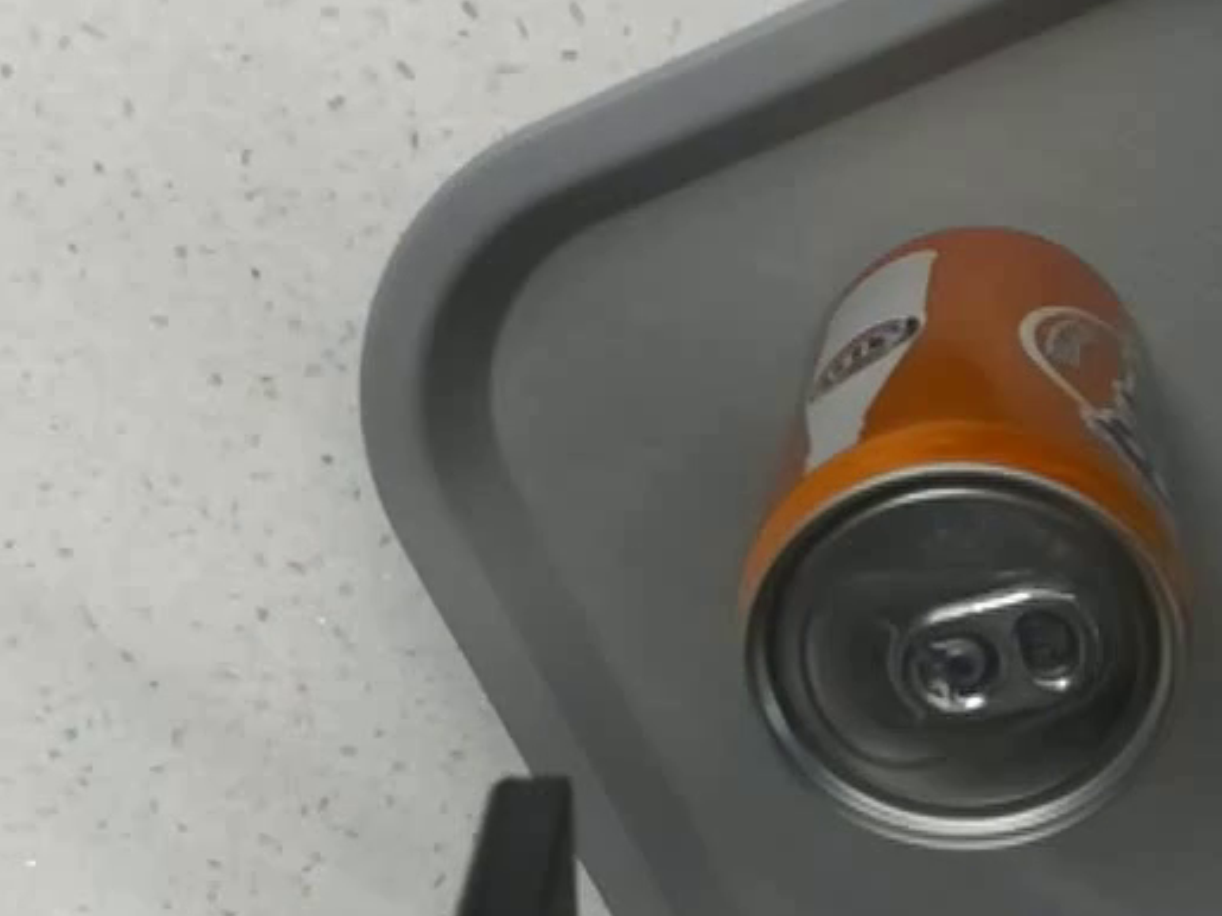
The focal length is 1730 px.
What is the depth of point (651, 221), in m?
0.30
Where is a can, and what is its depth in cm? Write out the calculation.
Position in the image: (969, 563)
Opposite edges: (755, 537), (1175, 537)
Size in the image = 1175 - 755 = 420 px
Actual size ≈ 5.0 cm
Distance = focal length × actual size / size in the image = 1730 × 5.0 / 420 = 20.6 cm
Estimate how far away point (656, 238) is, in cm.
29.9
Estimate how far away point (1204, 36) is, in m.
0.27
